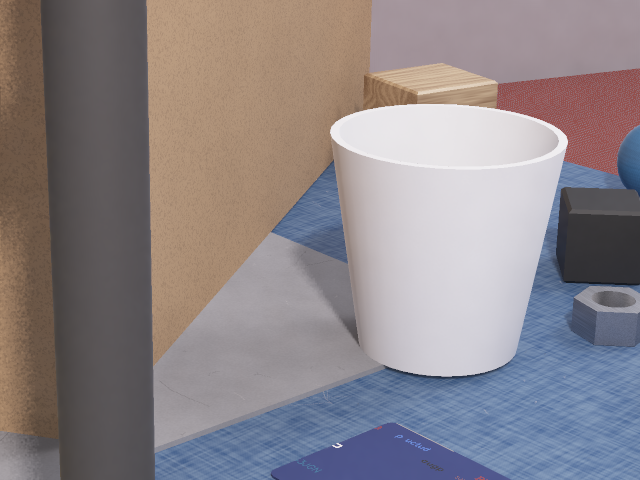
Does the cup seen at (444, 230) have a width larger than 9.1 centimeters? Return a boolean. false
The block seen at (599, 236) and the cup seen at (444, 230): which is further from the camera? block
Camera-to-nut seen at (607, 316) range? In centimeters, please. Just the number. 55.3
